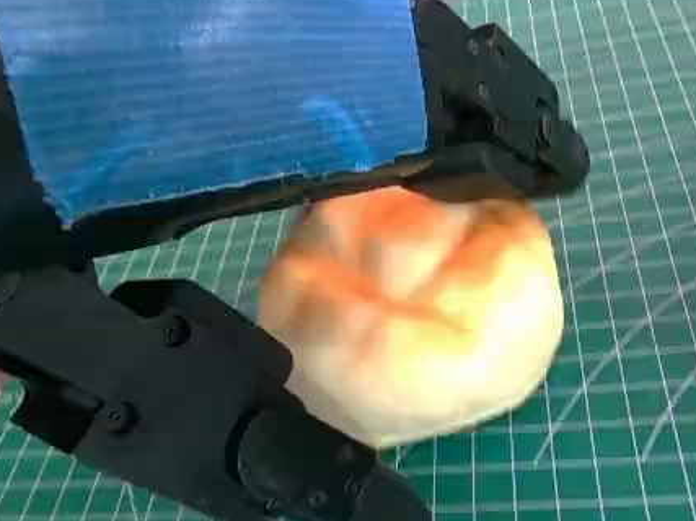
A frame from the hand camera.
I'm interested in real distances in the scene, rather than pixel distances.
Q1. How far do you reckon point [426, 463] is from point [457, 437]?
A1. About 0.010 m.

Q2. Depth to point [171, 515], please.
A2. I'd estimate 0.167 m.

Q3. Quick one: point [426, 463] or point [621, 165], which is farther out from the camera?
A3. That would be point [621, 165].

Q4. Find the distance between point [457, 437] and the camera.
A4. Depth: 0.157 m.

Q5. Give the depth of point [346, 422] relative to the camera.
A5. Depth: 0.135 m.

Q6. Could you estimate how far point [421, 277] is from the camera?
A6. It's 0.141 m away.

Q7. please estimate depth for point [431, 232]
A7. The depth is 0.144 m.

